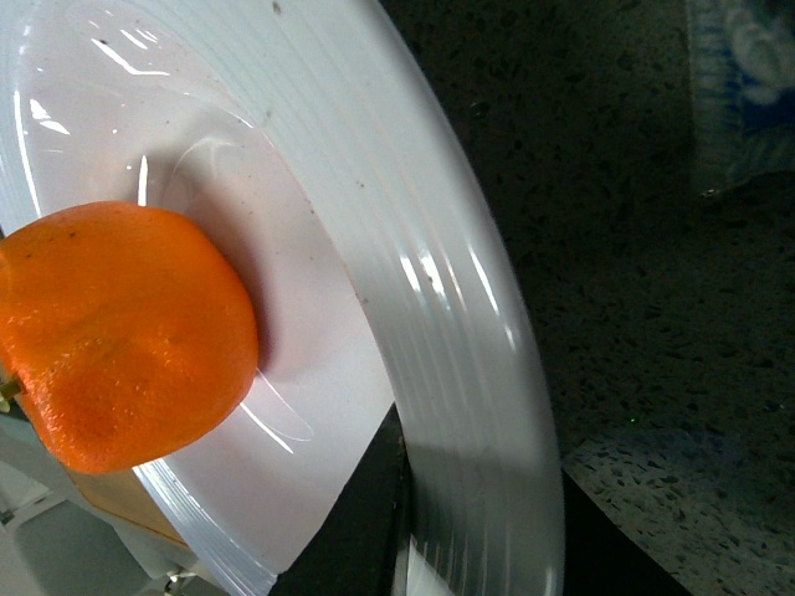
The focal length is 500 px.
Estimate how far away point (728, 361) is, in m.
0.088
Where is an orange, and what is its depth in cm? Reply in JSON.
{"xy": [126, 337], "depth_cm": 11.4}
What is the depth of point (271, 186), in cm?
12.0
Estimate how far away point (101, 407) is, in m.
0.112
